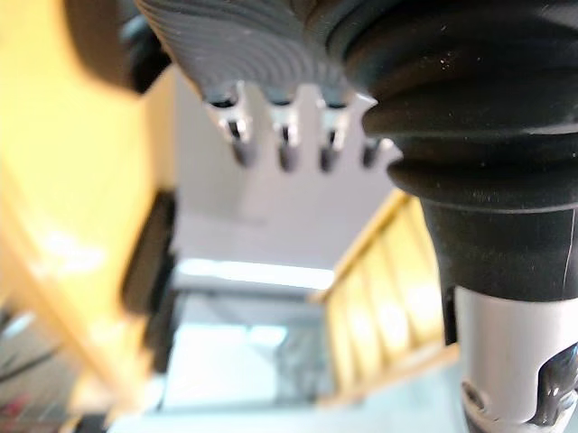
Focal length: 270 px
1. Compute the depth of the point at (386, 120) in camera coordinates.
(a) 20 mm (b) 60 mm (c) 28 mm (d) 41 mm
b
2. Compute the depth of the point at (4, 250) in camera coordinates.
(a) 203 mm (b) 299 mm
a
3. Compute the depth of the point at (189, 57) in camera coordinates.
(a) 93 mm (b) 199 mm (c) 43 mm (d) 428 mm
a
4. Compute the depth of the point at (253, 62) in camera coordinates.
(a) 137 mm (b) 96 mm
b
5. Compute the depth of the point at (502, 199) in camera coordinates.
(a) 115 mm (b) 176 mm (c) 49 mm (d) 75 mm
c
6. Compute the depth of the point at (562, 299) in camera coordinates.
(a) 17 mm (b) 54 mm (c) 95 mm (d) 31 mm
b
